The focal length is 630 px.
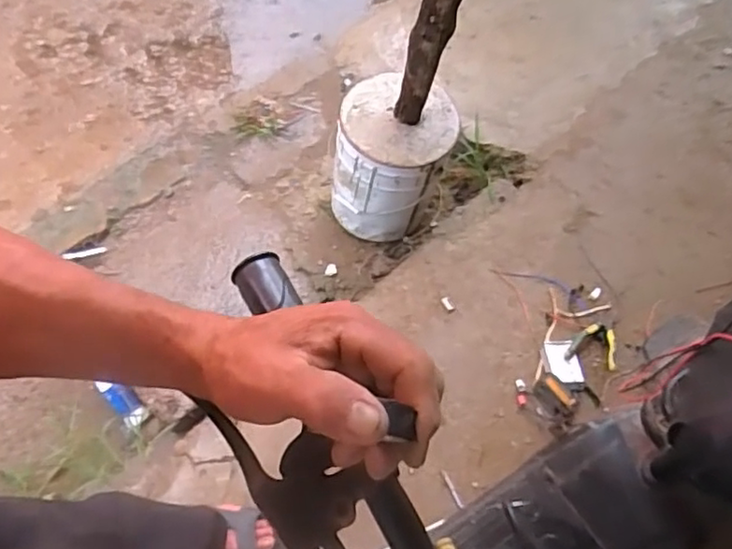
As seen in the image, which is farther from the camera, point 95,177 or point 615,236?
point 95,177

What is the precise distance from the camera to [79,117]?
2.016 meters

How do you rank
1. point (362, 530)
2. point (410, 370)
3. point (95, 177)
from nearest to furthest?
point (410, 370) → point (362, 530) → point (95, 177)

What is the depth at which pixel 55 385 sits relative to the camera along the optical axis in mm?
1615

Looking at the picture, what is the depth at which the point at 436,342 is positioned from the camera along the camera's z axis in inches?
59.14

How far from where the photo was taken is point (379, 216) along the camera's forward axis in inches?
67.05

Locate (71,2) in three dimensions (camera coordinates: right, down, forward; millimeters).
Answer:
(-1089, -1006, 2268)

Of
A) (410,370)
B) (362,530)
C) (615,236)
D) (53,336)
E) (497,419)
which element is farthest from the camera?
(615,236)

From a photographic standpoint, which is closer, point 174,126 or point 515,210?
point 515,210

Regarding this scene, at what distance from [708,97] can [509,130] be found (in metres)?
0.640

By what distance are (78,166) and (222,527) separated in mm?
1225

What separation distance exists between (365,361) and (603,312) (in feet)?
4.540

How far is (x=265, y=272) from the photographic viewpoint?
41.5 centimetres

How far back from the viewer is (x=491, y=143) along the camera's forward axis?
184.7cm

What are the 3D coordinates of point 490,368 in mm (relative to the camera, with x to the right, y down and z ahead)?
(287, 217, 1476)

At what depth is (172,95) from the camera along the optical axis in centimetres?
208.7

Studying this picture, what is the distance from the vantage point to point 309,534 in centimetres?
34.2

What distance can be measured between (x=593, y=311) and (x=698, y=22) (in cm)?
118.7

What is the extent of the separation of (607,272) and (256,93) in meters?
1.225

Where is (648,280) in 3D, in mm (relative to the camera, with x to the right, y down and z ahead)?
(698, 14, 1605)

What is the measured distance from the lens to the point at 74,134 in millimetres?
2010

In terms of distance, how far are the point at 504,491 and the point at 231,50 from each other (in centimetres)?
179.3

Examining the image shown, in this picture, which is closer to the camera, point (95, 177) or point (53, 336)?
point (53, 336)
